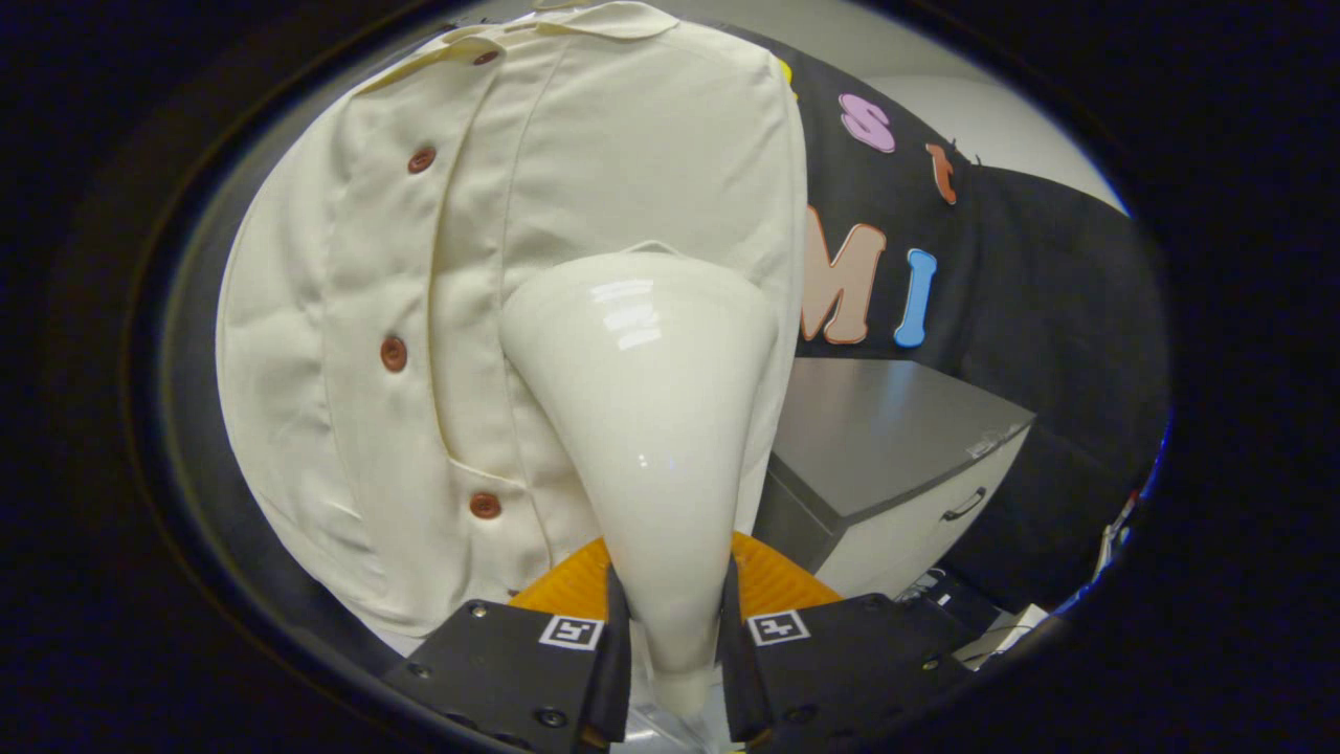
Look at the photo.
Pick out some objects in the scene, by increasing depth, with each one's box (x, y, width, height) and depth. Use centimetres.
brown letter M: [801, 206, 85, 139], 62.1 cm
blue letter I: [894, 248, 43, 100], 76.2 cm

